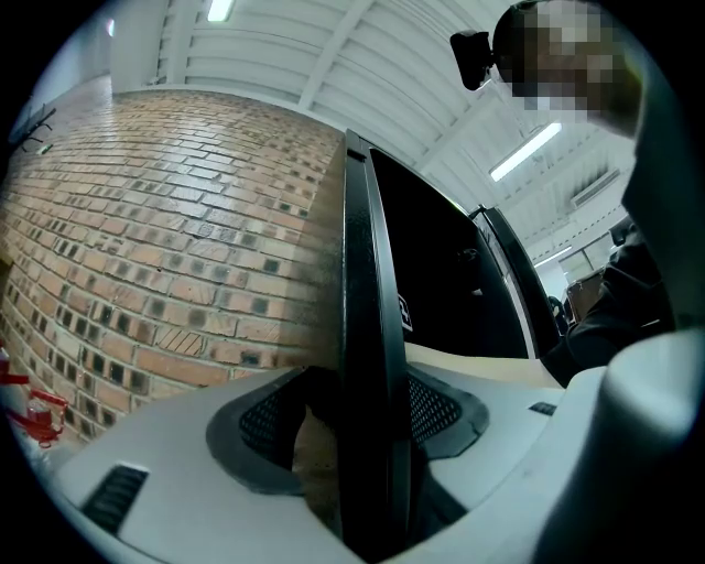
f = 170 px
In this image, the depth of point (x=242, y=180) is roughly four hundred ninety millimetres.
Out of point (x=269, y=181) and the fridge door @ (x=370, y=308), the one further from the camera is point (x=269, y=181).
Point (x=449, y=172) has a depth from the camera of one thousand seven hundred sixty-seven millimetres.
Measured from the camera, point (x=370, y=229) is one hundred twelve millimetres away.
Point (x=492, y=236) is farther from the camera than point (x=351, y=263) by two hundred six millimetres.
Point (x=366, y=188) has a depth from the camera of one hundred thirty millimetres.
